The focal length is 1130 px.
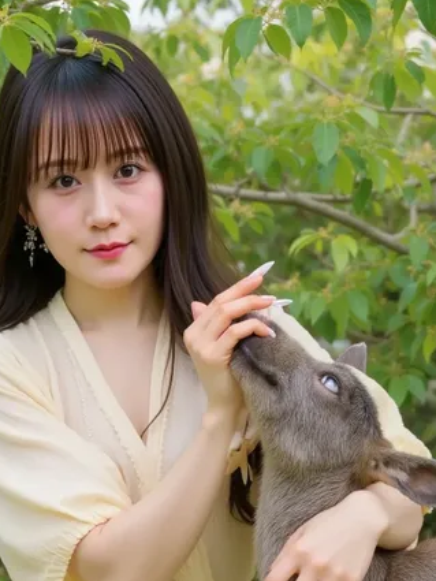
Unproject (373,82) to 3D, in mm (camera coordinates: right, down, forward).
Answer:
(546, -729, 3956)

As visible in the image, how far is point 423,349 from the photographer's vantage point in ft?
13.9

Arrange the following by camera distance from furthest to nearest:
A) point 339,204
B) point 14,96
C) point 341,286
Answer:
point 339,204, point 341,286, point 14,96

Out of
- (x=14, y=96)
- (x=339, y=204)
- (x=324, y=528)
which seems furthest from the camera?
(x=339, y=204)

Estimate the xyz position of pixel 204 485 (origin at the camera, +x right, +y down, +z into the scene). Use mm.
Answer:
(-25, 356, 2067)

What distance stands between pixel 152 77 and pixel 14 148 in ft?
1.11

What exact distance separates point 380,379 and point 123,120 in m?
2.22

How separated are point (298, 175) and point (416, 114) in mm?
913

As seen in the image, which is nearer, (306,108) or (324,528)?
(324,528)

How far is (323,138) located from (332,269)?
164cm

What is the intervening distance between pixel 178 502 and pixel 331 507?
0.95ft

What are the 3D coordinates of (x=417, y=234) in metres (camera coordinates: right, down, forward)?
(0.73, -0.21, 4.15)

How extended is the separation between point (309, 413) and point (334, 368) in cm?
13

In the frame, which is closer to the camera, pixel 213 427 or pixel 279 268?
pixel 213 427

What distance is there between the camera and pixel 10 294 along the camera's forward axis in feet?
8.47

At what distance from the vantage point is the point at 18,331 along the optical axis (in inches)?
96.7

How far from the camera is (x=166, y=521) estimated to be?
2057 millimetres

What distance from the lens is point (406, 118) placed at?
18.1 feet

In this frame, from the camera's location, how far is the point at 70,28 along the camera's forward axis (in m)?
3.30

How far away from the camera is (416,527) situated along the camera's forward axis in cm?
222

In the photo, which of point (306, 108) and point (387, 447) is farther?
point (306, 108)

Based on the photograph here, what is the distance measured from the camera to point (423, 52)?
400 cm

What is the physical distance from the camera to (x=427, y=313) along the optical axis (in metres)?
3.96
